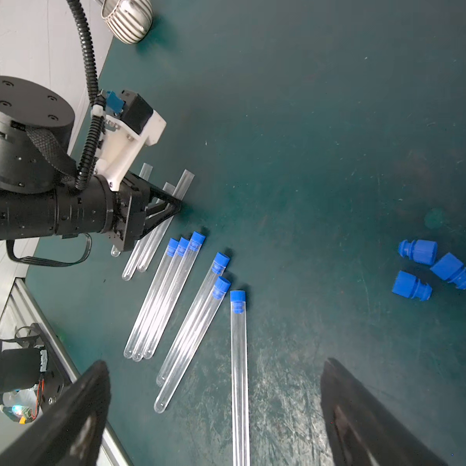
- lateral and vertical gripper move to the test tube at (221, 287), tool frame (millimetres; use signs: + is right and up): (10, -89)
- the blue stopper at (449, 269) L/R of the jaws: right
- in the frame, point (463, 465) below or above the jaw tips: below
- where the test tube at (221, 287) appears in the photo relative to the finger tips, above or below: above
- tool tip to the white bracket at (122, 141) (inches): 9
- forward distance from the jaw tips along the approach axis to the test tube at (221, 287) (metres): 0.16
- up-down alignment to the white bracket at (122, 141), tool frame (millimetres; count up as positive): 44
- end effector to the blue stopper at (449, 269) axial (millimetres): 82
